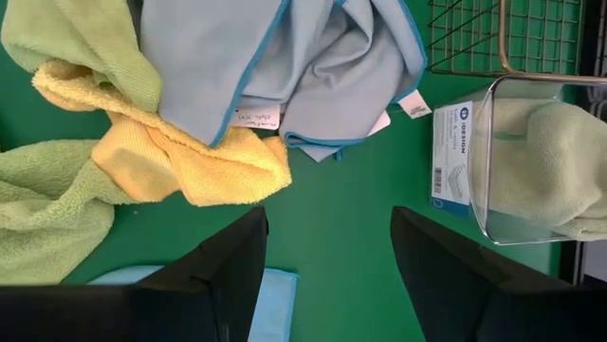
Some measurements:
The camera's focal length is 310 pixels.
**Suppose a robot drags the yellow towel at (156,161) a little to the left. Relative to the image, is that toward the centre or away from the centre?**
Away from the centre.

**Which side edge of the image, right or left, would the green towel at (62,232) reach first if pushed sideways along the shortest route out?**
Left.

